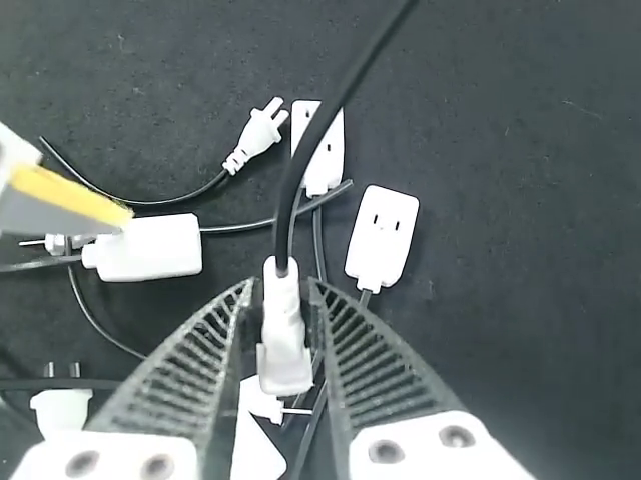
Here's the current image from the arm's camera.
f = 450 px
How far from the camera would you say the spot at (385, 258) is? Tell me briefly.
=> About 23.3 centimeters from the camera.
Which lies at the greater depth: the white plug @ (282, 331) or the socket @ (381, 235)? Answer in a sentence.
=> The socket is more distant.
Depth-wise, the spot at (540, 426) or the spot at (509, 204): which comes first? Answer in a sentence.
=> The spot at (540, 426) is closest.
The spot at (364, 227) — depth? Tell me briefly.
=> 24.0 centimeters.
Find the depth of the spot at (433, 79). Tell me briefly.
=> Maybe 29.9 centimeters.
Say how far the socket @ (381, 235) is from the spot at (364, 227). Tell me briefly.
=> Straight line: 1.0 centimeters.
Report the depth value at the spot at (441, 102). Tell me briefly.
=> About 29.3 centimeters.
